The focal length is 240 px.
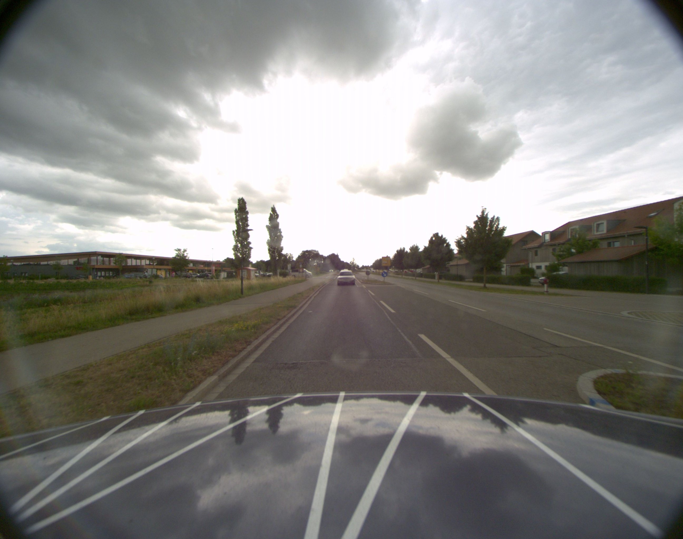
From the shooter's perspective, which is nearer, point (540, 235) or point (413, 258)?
point (413, 258)

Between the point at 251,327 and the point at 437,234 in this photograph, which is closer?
the point at 251,327

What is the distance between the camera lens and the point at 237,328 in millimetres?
6377

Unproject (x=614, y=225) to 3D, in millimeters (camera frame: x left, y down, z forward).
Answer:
(-36283, -6225, 32096)

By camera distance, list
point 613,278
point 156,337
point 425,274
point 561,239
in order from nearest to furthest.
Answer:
point 156,337, point 613,278, point 561,239, point 425,274

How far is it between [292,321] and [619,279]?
2208cm

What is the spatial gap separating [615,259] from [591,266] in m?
1.94

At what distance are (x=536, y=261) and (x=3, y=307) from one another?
61.8m

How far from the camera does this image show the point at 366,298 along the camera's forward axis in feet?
45.8

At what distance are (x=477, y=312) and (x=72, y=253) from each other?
102 m

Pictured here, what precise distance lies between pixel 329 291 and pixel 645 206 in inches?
1748

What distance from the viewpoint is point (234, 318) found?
8.20 metres

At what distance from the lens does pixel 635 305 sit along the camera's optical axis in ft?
38.2

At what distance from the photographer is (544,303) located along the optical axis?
11.5 m

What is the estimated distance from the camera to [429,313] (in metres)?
8.86

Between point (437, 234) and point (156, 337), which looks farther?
point (437, 234)

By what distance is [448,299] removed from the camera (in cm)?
1288

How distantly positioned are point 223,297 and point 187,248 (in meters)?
49.4

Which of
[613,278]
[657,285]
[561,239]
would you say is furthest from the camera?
[561,239]

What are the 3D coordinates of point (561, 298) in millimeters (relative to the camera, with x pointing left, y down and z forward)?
(-12980, 1581, 14211)

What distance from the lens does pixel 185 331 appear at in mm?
6582

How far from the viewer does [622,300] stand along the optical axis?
44.0 ft

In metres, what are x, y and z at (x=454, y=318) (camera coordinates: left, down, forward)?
(-3.66, 1.51, 7.83)
